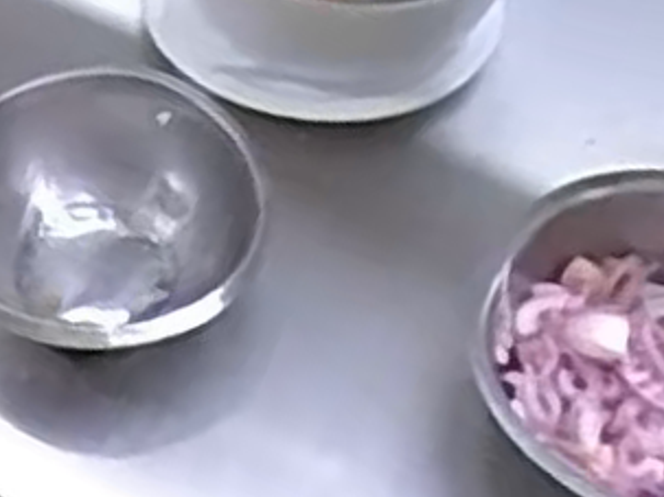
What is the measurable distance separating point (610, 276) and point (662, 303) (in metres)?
0.023

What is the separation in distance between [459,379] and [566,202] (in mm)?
92

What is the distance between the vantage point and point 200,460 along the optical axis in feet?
1.995

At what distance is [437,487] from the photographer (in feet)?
2.049

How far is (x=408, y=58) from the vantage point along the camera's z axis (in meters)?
0.699

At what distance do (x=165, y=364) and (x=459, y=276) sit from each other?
0.143 metres

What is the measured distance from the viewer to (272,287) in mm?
671

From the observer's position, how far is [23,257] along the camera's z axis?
649 millimetres

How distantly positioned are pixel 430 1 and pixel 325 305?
0.500ft

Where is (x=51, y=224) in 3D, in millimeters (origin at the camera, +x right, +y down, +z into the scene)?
(-132, -11, 653)

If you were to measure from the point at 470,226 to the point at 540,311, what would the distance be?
8.7 centimetres

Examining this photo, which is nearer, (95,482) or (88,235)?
(95,482)

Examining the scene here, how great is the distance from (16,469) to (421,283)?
0.209m

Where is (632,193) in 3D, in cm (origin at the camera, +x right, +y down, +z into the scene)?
(12.7, -2.5, 64.7)

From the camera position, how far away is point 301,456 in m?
0.613

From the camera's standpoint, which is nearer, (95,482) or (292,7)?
(95,482)

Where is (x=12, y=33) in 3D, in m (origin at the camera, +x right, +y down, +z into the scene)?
(-0.172, -0.117, 0.741)

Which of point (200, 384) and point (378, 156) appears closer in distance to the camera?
point (200, 384)

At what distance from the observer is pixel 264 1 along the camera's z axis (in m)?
0.694

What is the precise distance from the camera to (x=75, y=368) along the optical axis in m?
0.627

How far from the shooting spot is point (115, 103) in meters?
0.653
